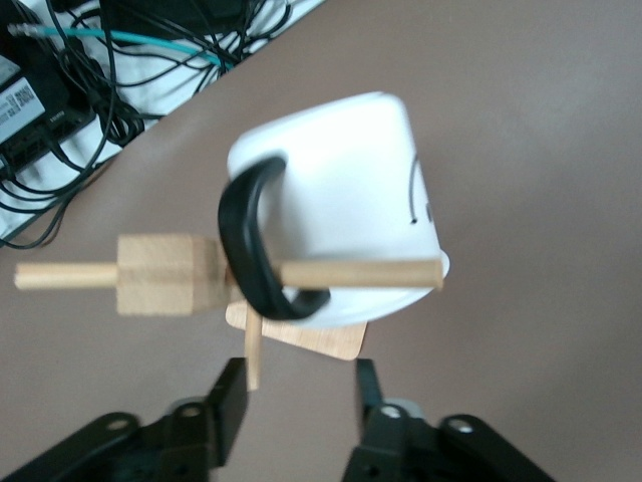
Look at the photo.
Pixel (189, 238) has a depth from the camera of twelve centimetres.
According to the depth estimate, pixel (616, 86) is forty-four centimetres from the camera.
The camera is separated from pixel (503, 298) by forty-three centimetres.
